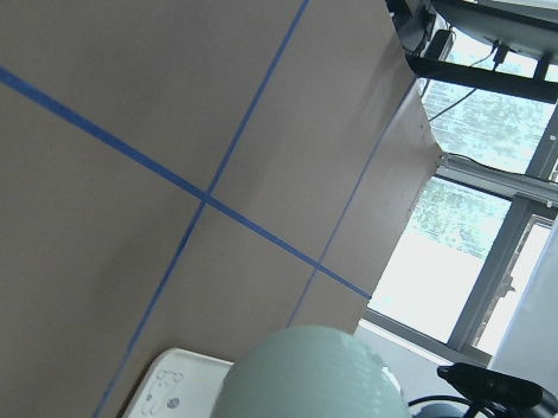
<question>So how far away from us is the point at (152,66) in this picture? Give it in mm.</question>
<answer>518</answer>
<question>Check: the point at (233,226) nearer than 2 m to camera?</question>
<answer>yep</answer>
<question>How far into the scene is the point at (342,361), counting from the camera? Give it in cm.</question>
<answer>17.0</answer>
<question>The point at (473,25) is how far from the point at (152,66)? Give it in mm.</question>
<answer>686</answer>
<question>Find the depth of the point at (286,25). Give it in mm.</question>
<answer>667</answer>
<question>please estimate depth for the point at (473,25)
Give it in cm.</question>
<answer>99.1</answer>
